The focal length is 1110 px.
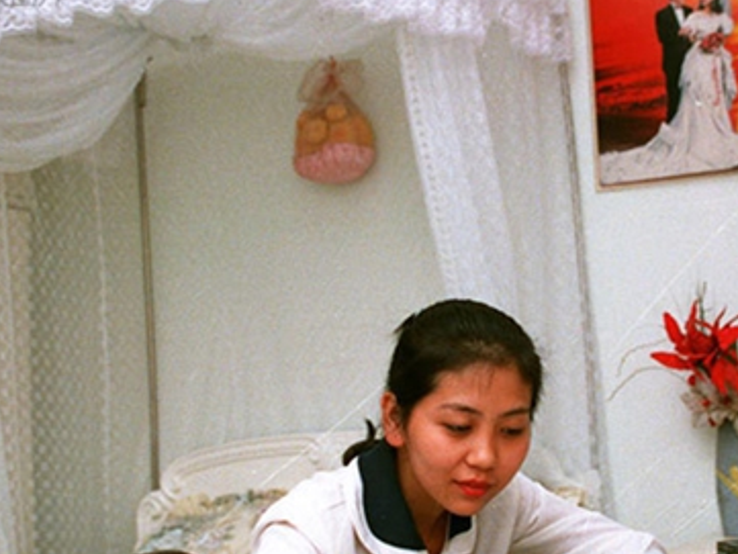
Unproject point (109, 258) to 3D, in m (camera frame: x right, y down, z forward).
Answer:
(-0.76, -0.05, 3.45)

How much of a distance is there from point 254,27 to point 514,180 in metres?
0.68

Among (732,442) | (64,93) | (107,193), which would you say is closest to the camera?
(732,442)

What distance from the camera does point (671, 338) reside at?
97.6 inches

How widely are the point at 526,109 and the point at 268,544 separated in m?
1.72

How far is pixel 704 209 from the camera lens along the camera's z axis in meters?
2.60

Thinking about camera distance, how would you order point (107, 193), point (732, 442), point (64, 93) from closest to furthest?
point (732, 442) → point (64, 93) → point (107, 193)

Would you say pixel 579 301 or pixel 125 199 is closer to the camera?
pixel 579 301

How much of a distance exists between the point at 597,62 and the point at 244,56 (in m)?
1.13

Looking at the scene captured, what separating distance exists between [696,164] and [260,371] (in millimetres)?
1399

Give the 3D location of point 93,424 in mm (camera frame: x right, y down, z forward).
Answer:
(-808, 441, 3409)

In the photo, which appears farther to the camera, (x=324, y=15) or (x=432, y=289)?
(x=432, y=289)

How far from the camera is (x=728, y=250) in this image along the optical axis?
2.54 metres

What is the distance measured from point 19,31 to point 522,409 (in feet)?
5.17

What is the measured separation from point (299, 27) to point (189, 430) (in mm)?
1407

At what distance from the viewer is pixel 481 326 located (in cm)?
129

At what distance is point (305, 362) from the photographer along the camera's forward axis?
10.5ft

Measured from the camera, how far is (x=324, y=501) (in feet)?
4.13

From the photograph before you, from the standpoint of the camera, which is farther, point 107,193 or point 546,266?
point 107,193

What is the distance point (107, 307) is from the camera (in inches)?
134

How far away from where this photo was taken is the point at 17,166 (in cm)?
301

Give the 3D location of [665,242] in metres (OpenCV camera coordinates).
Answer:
(0.72, -0.09, 2.65)

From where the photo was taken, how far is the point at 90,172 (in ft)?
11.4
